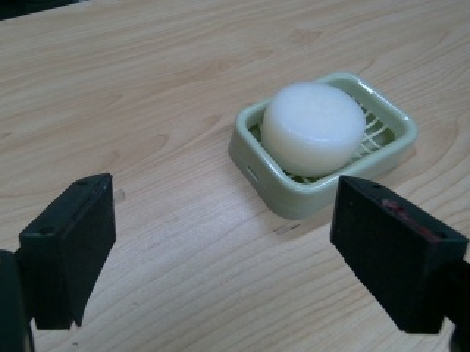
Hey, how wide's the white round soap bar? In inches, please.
2.5 in
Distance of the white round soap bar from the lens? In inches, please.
8.1 in
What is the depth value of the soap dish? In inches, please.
7.9 in
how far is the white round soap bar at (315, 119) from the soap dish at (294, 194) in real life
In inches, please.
2.0 in
